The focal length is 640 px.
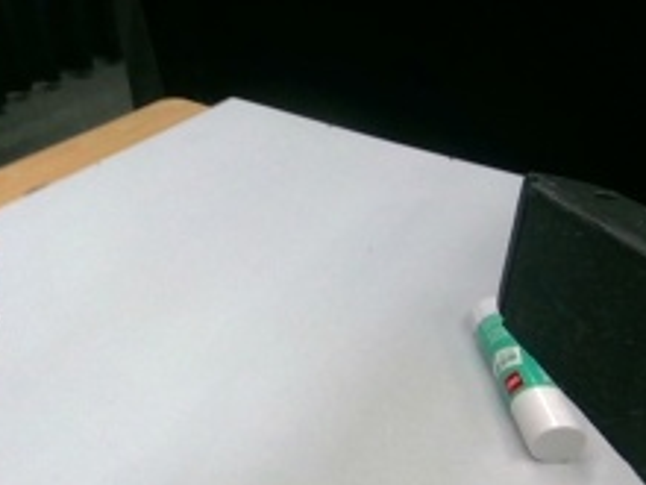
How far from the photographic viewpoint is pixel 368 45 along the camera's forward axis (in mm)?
1128

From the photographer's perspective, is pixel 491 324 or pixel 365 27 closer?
pixel 491 324

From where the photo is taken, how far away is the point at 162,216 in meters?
0.492

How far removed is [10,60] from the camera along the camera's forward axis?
7.210 feet

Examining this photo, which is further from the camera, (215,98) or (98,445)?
(215,98)

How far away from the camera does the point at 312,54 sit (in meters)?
1.240

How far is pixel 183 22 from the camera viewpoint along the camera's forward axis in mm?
1465

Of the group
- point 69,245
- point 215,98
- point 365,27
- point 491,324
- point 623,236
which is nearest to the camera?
point 623,236

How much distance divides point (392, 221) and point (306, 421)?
20.9 centimetres

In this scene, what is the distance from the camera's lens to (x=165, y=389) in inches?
13.49

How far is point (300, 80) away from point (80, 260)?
936 mm

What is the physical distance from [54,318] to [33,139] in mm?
1866

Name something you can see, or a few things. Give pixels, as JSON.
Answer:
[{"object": "glue stick", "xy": [521, 374]}]

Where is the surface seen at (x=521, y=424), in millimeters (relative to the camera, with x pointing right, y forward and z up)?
(93, 328, -87)

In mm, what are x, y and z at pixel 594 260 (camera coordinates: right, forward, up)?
(35, 93, -2)

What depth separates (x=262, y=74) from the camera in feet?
4.540

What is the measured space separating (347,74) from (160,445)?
3.215 ft

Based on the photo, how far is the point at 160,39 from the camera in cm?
151.2
